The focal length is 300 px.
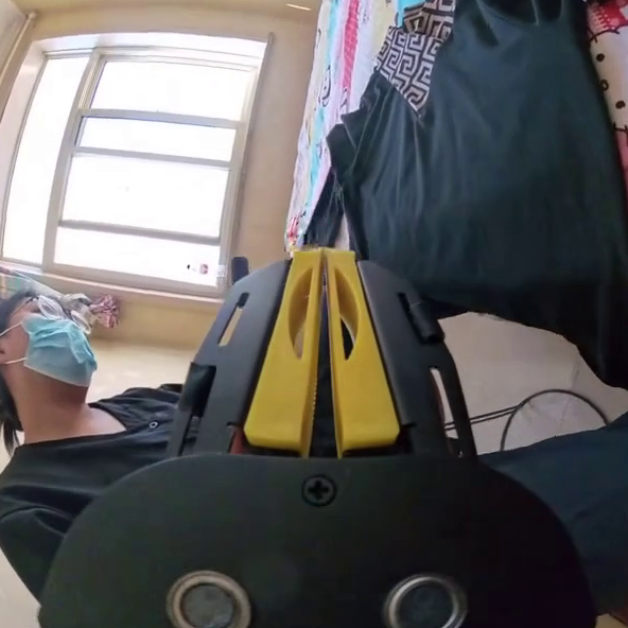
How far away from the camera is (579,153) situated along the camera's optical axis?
0.359ft

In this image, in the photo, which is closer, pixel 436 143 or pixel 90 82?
pixel 436 143

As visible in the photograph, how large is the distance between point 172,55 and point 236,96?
0.611 m

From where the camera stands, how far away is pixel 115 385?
1169 millimetres

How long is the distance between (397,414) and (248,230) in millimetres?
1740

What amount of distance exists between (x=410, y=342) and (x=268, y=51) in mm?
2096

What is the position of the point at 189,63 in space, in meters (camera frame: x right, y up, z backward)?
(-0.891, 1.684, -1.485)

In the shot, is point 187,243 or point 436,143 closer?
point 436,143

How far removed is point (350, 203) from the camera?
47.0cm

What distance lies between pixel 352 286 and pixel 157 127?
2153 millimetres

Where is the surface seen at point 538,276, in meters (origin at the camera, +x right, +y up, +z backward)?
(0.146, 0.019, -0.161)

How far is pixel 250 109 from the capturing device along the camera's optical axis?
149.7cm

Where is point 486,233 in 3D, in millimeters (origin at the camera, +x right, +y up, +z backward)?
(131, 57, -198)

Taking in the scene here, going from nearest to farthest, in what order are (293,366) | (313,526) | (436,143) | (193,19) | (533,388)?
(313,526) → (293,366) → (436,143) → (533,388) → (193,19)

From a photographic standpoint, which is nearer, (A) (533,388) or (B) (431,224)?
(B) (431,224)

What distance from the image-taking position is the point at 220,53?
146.6cm

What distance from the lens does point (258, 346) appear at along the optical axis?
0.266 feet

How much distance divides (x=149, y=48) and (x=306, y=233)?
79.44 inches

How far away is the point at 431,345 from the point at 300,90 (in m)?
1.955

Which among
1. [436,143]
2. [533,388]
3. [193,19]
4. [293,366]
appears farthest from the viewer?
[193,19]

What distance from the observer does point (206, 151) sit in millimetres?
1635

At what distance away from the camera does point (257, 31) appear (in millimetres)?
1331

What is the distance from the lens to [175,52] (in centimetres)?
142.3
